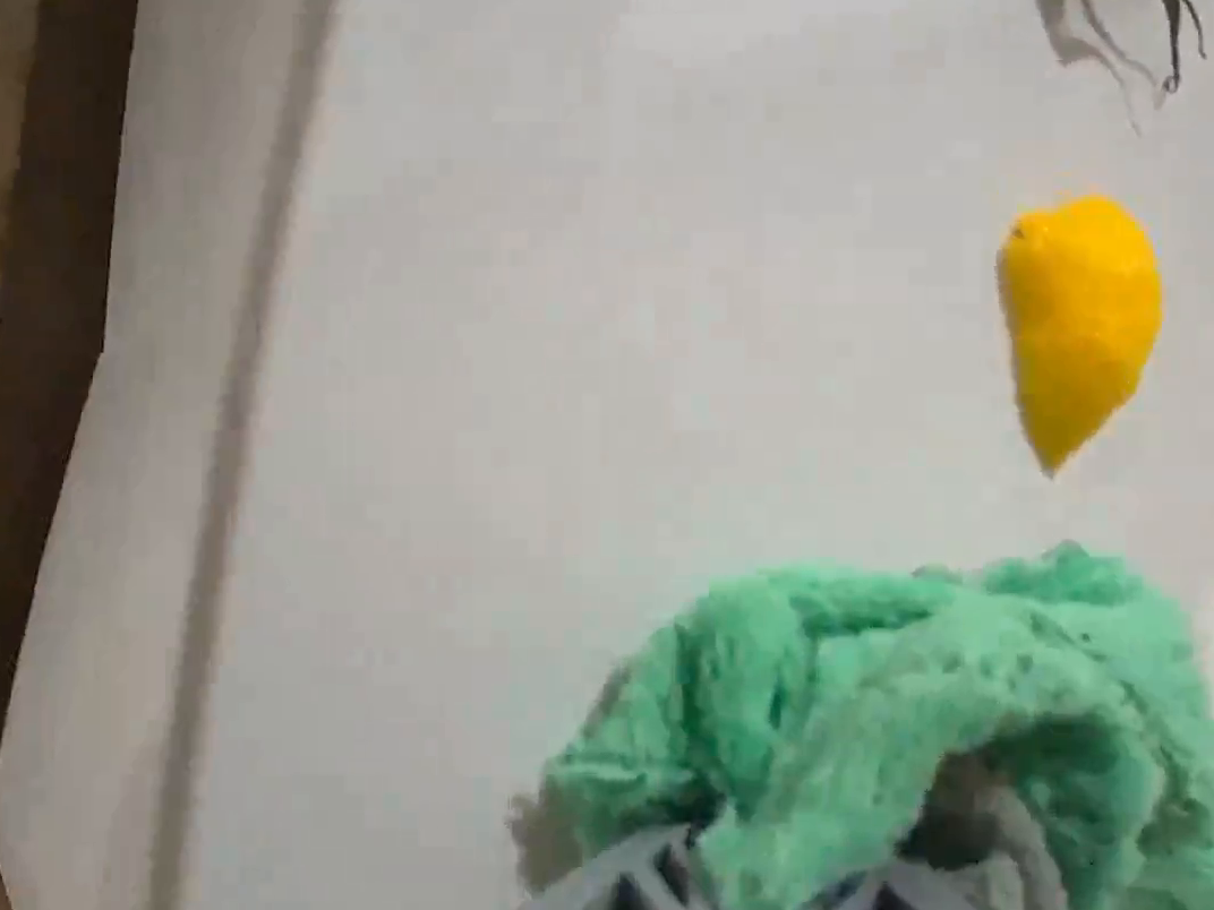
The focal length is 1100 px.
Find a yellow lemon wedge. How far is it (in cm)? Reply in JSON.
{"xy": [1078, 277], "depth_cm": 15.4}
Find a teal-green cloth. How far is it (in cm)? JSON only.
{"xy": [796, 714], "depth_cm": 11.0}
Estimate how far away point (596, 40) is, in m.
0.109
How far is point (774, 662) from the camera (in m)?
0.111
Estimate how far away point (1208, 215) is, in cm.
19.2
